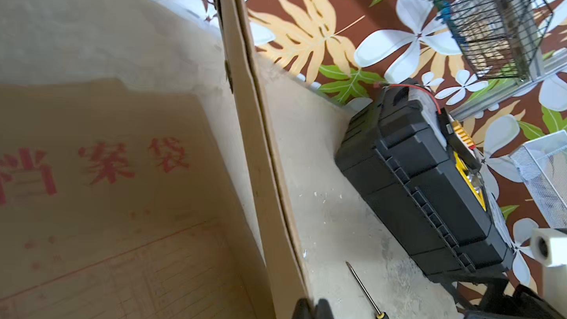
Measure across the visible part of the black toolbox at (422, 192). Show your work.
Physical span ≈ 18.2 cm
Edges: (380, 219), (460, 170)
Span in pixels = √((460 - 380)² + (219 - 170)²) = 94 px
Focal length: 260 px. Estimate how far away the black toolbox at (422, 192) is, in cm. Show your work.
Depth = focal length · physical span / span in pixels = 260 · 18.2 / 94 = 50.3 cm
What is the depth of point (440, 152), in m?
0.458
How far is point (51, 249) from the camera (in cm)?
19.8
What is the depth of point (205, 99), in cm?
36.4
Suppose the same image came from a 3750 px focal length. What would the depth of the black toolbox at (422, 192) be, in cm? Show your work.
Depth = focal length · physical span / span in pixels = 3750 · 18.2 / 94 = 726.1 cm
